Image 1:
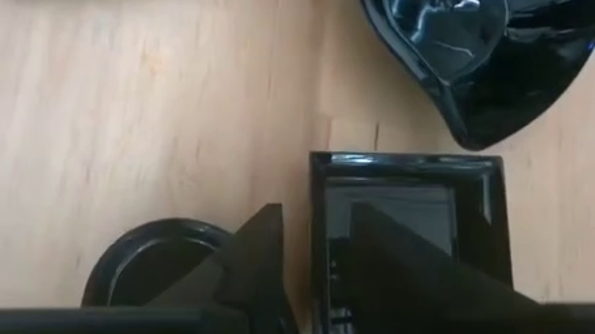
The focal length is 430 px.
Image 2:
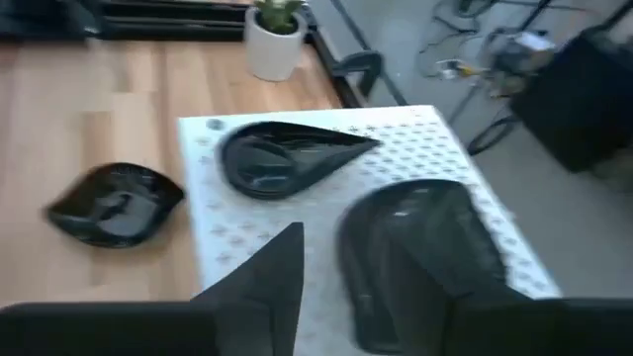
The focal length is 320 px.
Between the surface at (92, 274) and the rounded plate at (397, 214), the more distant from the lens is the surface at (92, 274).
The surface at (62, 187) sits 301 mm from the camera.
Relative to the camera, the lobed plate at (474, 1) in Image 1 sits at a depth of 129 mm.
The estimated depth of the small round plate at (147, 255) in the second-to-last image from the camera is 108 mm.
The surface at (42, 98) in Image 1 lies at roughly 113 mm from the camera.
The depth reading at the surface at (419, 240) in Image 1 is 83 mm.
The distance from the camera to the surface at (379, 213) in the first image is 98 mm.
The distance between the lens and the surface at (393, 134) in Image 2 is 255 mm.
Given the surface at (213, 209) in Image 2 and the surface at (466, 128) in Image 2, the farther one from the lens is the surface at (466, 128) in Image 2.
